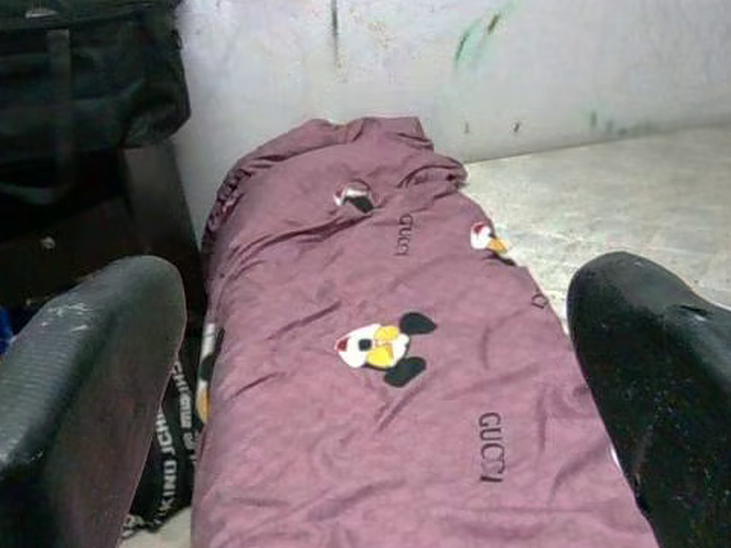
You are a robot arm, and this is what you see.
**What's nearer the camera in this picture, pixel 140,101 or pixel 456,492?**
pixel 456,492

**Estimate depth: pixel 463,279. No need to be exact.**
0.86m

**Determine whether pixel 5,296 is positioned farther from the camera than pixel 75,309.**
yes

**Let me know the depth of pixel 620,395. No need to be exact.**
0.09m

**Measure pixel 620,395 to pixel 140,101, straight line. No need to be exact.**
0.92m

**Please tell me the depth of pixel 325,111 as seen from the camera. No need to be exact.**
1.27m

